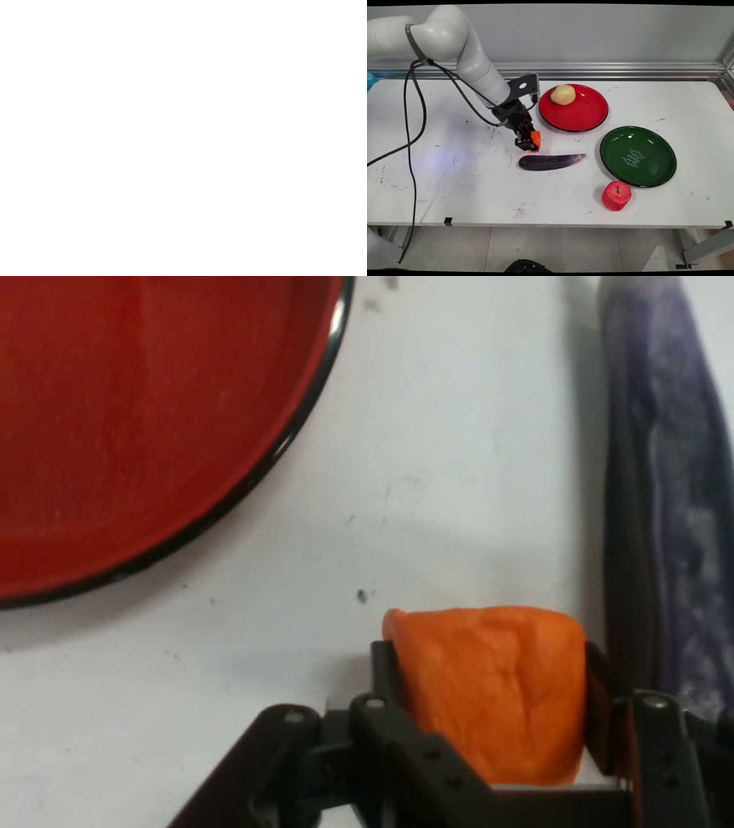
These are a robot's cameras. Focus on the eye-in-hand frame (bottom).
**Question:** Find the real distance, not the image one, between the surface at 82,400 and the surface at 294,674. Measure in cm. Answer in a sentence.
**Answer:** It comes to 11.7 cm.

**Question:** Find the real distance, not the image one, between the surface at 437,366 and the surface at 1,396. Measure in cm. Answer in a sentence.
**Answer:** It comes to 14.9 cm.

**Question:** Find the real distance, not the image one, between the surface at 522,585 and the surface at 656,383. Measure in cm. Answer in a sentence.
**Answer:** It comes to 7.5 cm.

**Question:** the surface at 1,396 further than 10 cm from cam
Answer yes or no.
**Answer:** Yes.

